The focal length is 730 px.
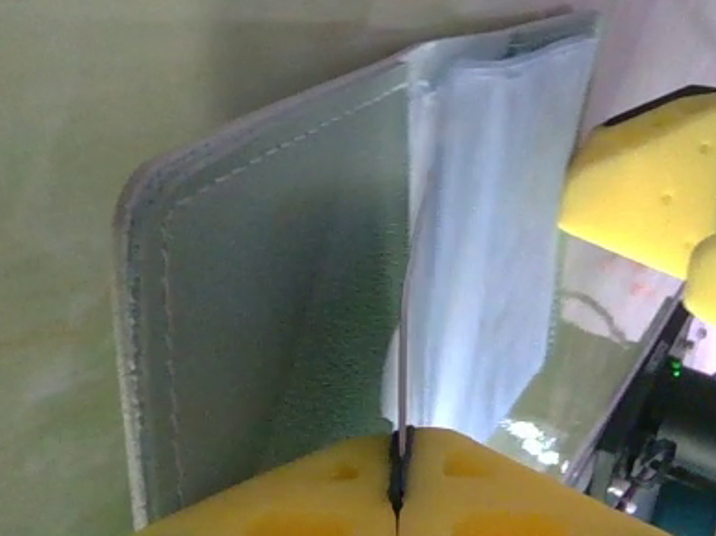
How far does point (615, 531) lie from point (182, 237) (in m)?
0.053

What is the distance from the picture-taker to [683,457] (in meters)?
0.453

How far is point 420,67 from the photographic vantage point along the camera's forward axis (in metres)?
0.115

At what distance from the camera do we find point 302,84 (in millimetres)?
97

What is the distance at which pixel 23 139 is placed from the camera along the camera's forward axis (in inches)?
2.63

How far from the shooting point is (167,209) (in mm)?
79

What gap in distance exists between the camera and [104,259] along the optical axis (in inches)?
3.12

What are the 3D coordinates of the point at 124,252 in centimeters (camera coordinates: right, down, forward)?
(-2.4, -0.2, 7.8)

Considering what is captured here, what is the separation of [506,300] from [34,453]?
0.114m

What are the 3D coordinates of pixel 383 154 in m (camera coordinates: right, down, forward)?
(0.004, -0.018, 0.111)

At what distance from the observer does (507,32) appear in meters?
0.141

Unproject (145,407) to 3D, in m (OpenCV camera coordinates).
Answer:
(-0.024, 0.015, 0.084)

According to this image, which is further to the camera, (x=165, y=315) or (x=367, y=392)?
(x=367, y=392)

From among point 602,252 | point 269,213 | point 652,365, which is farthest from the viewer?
point 652,365

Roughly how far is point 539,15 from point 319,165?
3.32 inches

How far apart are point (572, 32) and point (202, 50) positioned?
0.388ft

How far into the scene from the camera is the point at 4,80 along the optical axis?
0.063 m

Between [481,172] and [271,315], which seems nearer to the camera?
[271,315]

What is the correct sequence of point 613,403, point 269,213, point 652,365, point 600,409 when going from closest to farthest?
point 269,213
point 600,409
point 613,403
point 652,365

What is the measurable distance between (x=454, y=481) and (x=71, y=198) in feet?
0.160

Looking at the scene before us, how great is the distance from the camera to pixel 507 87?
138mm

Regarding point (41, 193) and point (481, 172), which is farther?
point (481, 172)

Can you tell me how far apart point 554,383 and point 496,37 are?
16.8cm
